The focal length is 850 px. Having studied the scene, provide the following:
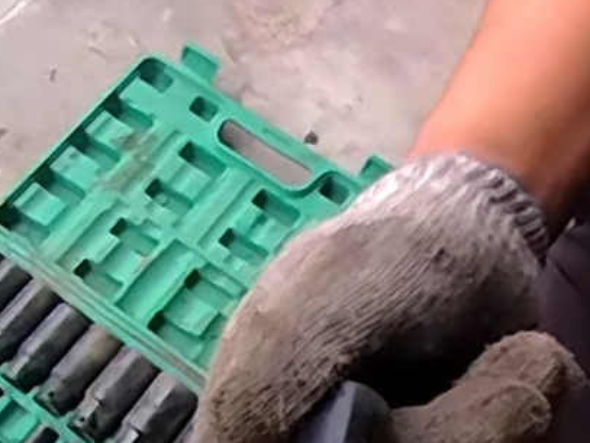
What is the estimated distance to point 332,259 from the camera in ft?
0.781

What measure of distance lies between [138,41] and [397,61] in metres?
0.255

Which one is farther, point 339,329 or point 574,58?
point 574,58

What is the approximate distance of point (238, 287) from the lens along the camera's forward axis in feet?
2.296

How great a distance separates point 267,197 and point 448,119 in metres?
0.444

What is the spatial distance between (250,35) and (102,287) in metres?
0.317

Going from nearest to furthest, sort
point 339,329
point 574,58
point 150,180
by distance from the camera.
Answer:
point 339,329 → point 574,58 → point 150,180

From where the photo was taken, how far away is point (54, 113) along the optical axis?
0.780 metres

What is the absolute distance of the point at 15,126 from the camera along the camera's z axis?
29.98 inches

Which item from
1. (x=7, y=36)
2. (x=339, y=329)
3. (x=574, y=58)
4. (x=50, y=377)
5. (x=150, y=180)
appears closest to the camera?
(x=339, y=329)

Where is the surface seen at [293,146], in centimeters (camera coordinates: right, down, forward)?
(-0.3, -6.4, 76.5)

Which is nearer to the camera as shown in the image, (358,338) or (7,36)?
(358,338)

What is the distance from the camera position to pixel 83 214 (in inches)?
27.86

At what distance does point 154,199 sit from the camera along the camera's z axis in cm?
73.2

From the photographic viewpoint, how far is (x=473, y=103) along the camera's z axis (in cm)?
31.5

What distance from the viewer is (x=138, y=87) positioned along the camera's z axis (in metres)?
0.783

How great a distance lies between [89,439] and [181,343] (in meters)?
0.112

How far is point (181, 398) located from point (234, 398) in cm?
43.3

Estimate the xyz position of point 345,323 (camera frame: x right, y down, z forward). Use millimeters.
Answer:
(13, 27, 224)

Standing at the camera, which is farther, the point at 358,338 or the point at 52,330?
the point at 52,330

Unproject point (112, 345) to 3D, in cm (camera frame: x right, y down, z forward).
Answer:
(-14.2, 9.6, 64.1)

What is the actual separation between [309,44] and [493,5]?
52.3 centimetres

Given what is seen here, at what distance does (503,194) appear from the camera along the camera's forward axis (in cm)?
28.6
